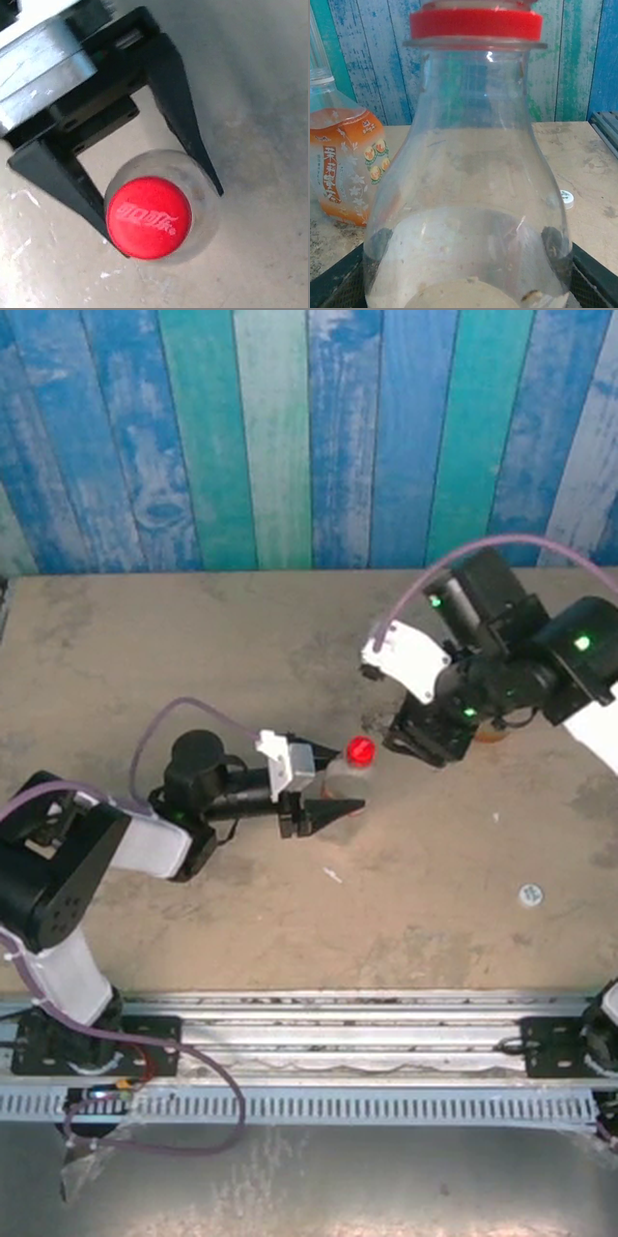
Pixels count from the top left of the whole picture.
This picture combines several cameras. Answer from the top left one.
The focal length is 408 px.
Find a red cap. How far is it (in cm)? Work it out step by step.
Location: (147, 217)
Opposite edges: (106, 218), (192, 218)
Apparent size = 192 - 106 = 86 px
True size ≈ 3.1 cm
Distance = focal length × true size / apparent size = 408 × 3.1 / 86 = 14.7 cm
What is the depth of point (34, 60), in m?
0.144
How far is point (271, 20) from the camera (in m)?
0.416
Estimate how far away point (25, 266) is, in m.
0.373
